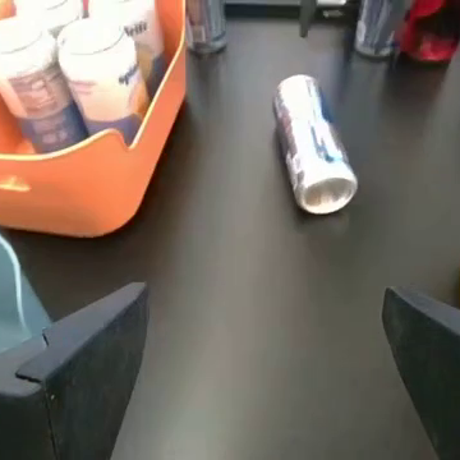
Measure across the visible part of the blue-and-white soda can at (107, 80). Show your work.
True span ≈ 6.0 cm
Endpoints: (73, 94), (138, 68)
Span in pixels = sqrt((138 - 73)^2 + (94 - 68)^2) = 70 px
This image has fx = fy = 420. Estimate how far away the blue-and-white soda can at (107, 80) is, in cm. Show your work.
Distance from the camera = focal length * true span / span in pixels = 420 * 6.0 / 70 = 36.0 cm
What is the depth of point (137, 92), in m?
0.37
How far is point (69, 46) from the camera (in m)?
0.34
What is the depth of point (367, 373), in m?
0.29
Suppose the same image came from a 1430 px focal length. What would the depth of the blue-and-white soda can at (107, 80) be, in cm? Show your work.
Distance from the camera = focal length * true span / span in pixels = 1430 * 6.0 / 70 = 122.6 cm
